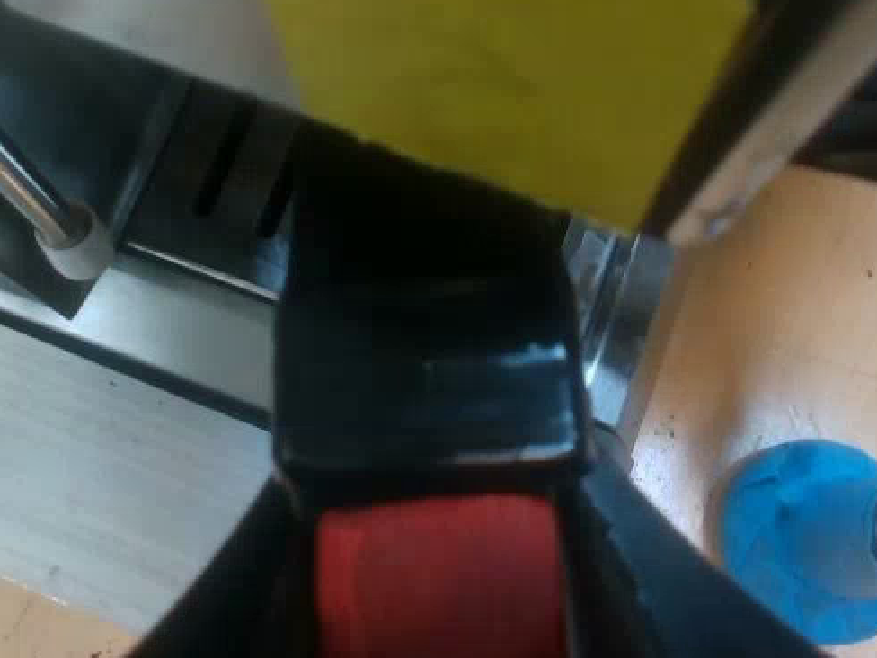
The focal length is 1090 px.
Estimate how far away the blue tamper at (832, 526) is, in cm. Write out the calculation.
Physical size ≈ 5.0 cm
Edge pixels: (832, 441), (832, 644)
Size in pixels = 644 - 441 = 203 px
Distance from the camera = focal length * physical size / size in pixels = 1090 * 5.0 / 203 = 26.8 cm
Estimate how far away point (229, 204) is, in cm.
25.5
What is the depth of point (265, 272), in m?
0.25
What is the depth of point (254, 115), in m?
0.26
